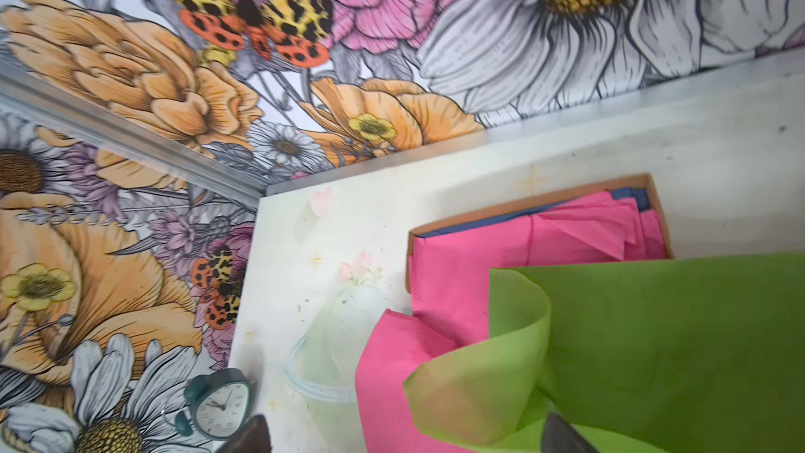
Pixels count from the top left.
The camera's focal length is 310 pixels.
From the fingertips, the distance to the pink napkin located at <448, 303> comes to 20.8 centimetres.
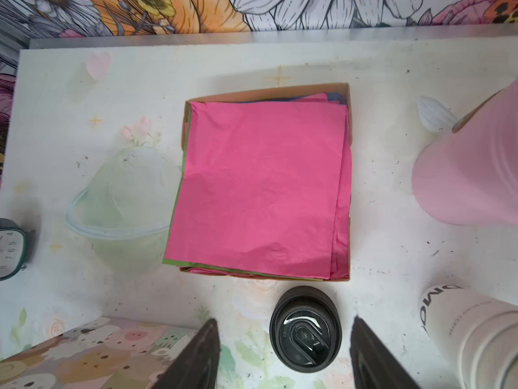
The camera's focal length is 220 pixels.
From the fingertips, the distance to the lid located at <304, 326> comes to 18.8 centimetres.
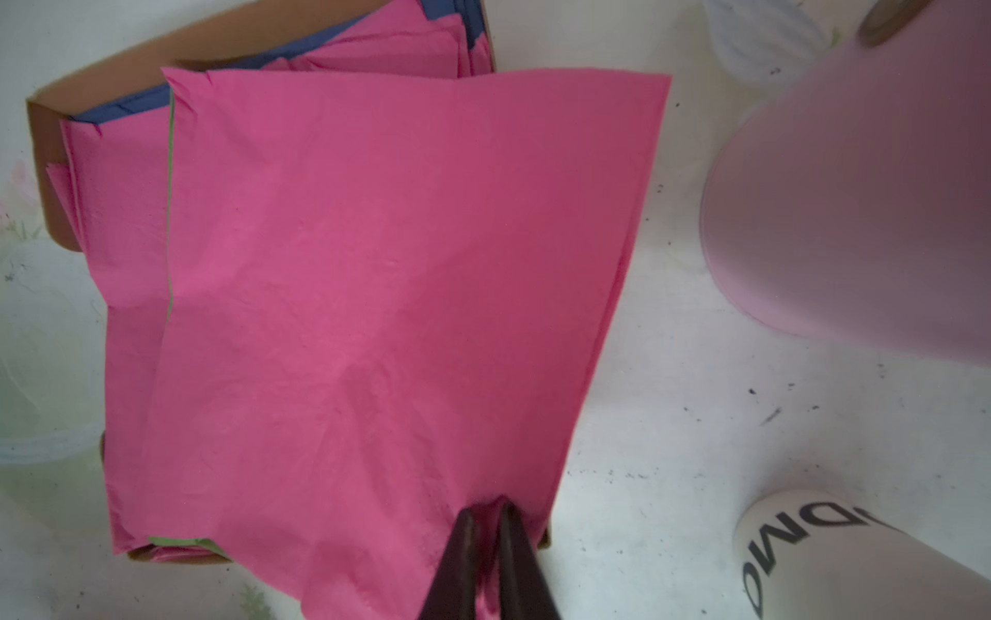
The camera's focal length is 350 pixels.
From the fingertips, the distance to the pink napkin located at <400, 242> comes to 9.7 centimetres.
